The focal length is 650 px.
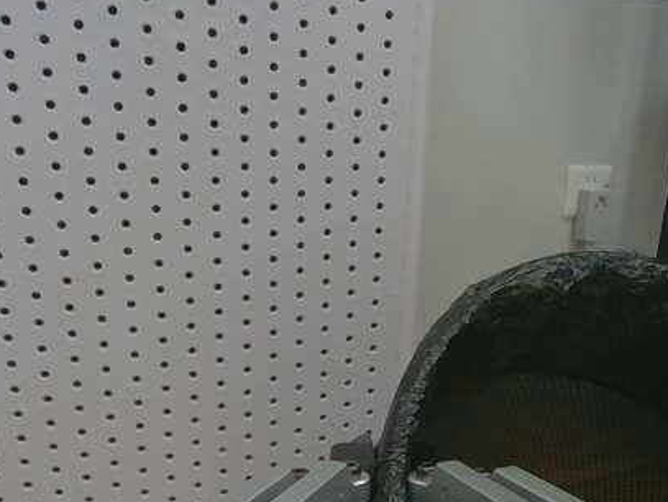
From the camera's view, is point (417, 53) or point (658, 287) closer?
point (658, 287)

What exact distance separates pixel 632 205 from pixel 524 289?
3.182 feet

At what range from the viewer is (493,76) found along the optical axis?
0.995 meters

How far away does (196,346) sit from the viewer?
15.90 inches

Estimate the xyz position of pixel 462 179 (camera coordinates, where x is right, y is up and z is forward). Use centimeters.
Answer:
(19.9, 11.0, 102.0)

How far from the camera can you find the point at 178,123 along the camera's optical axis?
37.2cm

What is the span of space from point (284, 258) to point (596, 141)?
0.823 metres

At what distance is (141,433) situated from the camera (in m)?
0.406

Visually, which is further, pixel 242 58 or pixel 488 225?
pixel 488 225

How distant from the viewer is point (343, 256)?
1.372 feet

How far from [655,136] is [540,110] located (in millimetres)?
229

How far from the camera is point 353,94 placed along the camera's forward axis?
15.63 inches

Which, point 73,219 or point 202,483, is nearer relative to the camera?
point 73,219

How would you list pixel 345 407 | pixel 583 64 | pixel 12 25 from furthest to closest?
pixel 583 64, pixel 345 407, pixel 12 25

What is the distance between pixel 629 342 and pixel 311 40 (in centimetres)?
23.9

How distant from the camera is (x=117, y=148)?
366 mm

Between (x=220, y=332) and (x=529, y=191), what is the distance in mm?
769

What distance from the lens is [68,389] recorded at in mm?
387

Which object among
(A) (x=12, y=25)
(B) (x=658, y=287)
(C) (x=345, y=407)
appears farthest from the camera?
(C) (x=345, y=407)

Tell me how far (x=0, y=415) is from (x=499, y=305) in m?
0.300

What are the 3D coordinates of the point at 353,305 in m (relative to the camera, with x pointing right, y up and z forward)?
(0.013, -0.037, 0.428)

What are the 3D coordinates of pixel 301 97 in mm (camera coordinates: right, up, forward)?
(-19, 89, 388)

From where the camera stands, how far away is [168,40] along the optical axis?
36.2 cm
